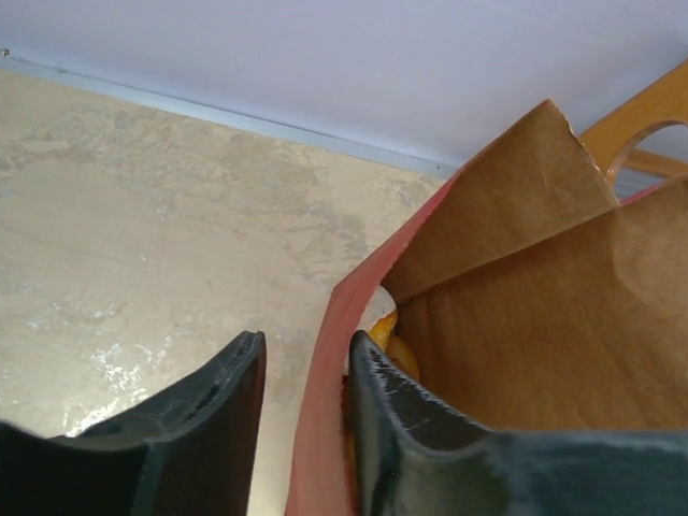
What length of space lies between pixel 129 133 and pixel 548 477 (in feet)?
1.804

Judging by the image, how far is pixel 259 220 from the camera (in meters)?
0.511

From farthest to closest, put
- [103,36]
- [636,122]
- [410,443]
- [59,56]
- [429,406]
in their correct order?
[59,56]
[103,36]
[636,122]
[429,406]
[410,443]

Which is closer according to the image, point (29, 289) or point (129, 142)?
point (29, 289)

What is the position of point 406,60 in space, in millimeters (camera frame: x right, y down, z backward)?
(58, -183, -432)

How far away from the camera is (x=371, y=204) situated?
0.553 m

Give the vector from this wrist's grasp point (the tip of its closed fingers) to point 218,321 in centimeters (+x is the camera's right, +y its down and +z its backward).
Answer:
(-11.6, 4.0, -32.2)

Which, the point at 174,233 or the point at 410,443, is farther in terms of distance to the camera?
the point at 174,233

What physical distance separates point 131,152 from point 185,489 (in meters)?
0.494

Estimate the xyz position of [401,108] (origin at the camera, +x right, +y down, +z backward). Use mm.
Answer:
(61, -161, -500)

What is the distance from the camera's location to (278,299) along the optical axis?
0.493m

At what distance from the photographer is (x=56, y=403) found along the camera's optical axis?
411 mm

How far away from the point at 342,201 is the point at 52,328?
327 millimetres

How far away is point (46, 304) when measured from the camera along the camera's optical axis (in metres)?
0.431

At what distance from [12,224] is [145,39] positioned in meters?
0.225

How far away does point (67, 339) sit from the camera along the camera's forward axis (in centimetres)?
42.8

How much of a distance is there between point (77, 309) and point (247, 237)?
0.595ft

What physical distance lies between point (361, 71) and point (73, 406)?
1.370 ft

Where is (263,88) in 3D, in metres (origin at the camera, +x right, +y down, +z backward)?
(-0.087, -0.184, -0.501)

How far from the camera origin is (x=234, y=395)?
0.103 meters

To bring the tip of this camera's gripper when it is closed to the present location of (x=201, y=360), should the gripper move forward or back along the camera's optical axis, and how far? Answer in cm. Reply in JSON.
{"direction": "forward", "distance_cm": 30.8}

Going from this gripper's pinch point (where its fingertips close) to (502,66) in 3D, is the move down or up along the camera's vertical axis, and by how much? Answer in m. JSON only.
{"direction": "up", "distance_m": 0.199}

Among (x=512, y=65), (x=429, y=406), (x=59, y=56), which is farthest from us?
(x=59, y=56)

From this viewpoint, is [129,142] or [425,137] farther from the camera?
[425,137]

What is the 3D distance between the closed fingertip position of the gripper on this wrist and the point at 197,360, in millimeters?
343

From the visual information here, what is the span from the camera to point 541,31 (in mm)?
380

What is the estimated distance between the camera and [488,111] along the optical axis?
48.6 cm
